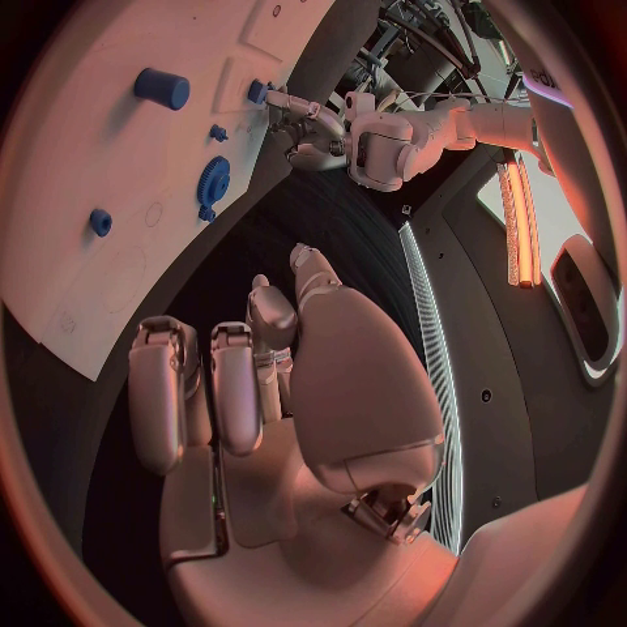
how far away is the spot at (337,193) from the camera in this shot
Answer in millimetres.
1779

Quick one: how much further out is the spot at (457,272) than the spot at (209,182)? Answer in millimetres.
1276

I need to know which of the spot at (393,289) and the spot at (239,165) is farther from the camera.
spot at (393,289)

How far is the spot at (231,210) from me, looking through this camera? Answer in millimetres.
351

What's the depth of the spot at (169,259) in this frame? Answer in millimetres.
194

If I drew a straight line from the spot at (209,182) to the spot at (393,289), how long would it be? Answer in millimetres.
1707

